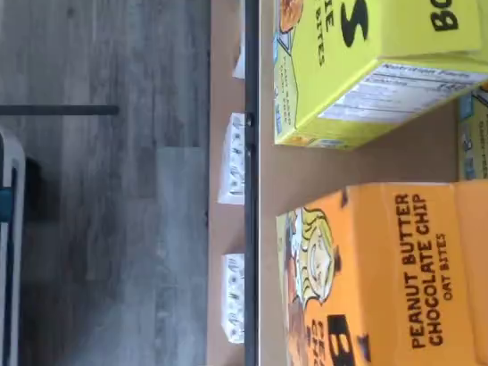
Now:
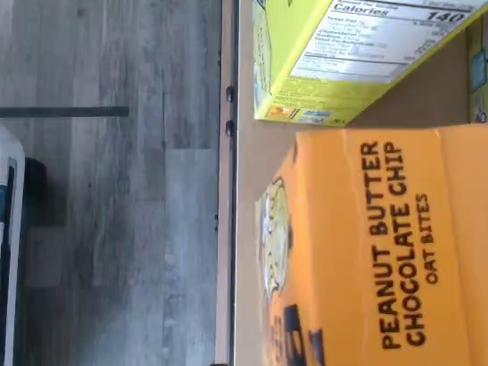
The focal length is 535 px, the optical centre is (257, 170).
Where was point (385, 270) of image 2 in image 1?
[414, 290]
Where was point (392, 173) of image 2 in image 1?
[418, 218]
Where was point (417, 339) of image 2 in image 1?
[436, 341]
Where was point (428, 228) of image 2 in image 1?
[445, 259]
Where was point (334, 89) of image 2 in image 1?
[352, 127]
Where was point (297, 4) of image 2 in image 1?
[329, 67]
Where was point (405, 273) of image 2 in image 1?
[428, 292]
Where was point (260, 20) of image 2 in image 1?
[285, 63]
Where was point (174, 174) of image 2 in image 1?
[164, 171]
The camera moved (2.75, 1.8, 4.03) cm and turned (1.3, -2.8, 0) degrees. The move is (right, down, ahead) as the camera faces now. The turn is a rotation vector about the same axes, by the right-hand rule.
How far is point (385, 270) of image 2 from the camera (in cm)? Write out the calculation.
Match in image 1: (414, 290)
Lens distortion: small
Corrected for the turn = (414, 290) rotated by (-1.3, 2.8, 0) degrees = (444, 305)
Disparity in x = 444 - 385 = 59 px
Pixels from centre = 444 - 257 = 187 px
Depth = (focal length × move right - pixels from centre × move ahead) / disparity = (535 × 2.75 - 187 × 4.03) / 59 = (1471.25 - 753.61) / 59 = 717.64 / 59 = 12.2 cm
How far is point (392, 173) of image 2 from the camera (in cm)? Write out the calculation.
Match in image 1: (418, 218)
Lens distortion: small
Corrected for the turn = (418, 218) rotated by (-1.3, 2.8, 0) degrees = (447, 231)
Disparity in y = 231 - 173 = 58 px
Pixels from centre = 231 - 170 = 61 px
Depth = (focal length × move down - pixels from centre × move ahead) / disparity = (535 × 1.8 - 61 × 4.03) / 58 = (963 - 245.83) / 58 = 717.17 / 58 = 12.4 cm
